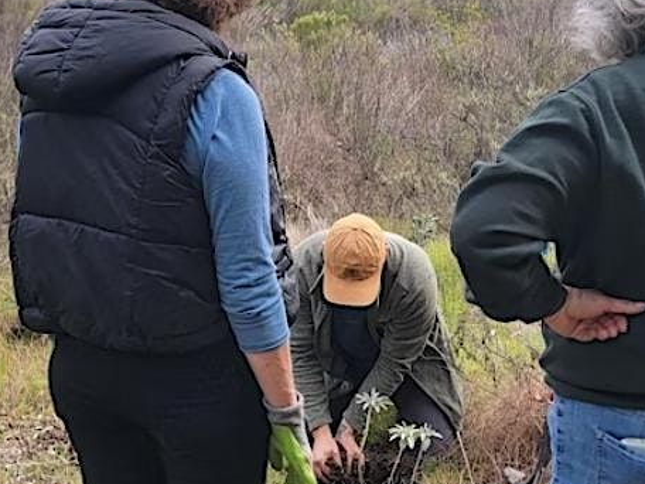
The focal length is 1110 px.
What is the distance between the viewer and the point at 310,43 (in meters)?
12.6

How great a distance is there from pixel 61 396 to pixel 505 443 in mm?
2157

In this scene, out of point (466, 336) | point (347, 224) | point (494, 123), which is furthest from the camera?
point (494, 123)

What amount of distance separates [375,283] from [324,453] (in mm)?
631

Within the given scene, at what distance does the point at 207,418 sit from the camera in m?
2.01

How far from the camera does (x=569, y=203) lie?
166cm

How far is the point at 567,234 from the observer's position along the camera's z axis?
173 centimetres

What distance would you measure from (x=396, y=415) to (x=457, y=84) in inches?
296

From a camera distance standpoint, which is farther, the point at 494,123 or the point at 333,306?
the point at 494,123

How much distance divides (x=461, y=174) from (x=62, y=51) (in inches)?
286

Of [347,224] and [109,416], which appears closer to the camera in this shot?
[109,416]

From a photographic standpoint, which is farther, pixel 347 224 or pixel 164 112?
pixel 347 224

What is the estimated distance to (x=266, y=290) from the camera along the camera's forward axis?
1.93 metres

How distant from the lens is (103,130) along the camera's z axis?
1907mm

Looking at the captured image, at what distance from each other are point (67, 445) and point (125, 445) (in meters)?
2.21

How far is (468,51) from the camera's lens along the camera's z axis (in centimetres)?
1153

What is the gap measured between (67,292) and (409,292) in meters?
1.76

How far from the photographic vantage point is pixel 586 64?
1059 cm

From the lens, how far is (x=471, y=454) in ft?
13.0

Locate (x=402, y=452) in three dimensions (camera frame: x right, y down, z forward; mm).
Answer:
(273, 718, 3779)

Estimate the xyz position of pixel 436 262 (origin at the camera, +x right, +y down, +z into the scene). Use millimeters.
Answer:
(674, 122, 6571)

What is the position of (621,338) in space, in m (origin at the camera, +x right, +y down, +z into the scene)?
(0.47, 0.15, 1.75)

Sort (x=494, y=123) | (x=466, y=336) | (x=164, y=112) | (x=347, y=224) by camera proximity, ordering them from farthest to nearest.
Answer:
(x=494, y=123) > (x=466, y=336) > (x=347, y=224) > (x=164, y=112)
